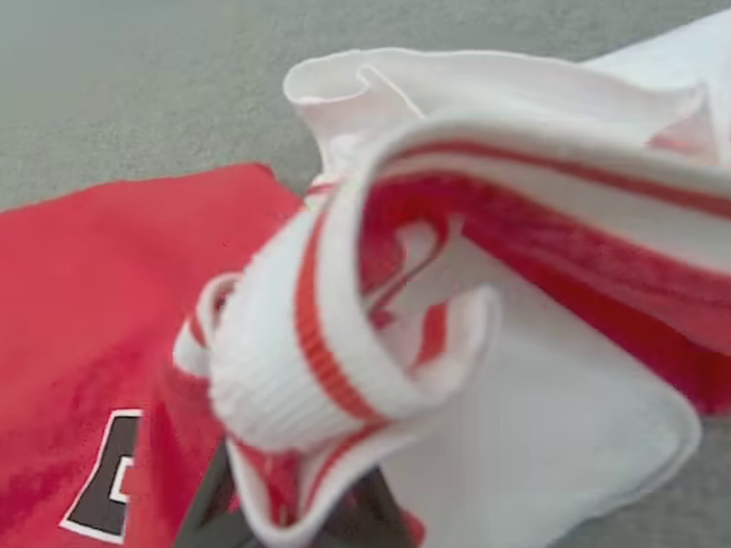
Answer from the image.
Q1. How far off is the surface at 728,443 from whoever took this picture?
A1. The distance between the lens and the surface at 728,443 is 171 millimetres.

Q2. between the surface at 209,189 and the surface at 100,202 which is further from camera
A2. In terms of distance to the camera, between the surface at 209,189 and the surface at 100,202 the larger belongs to the surface at 100,202.

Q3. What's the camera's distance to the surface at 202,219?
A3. The distance between the lens and the surface at 202,219 is 253 millimetres.

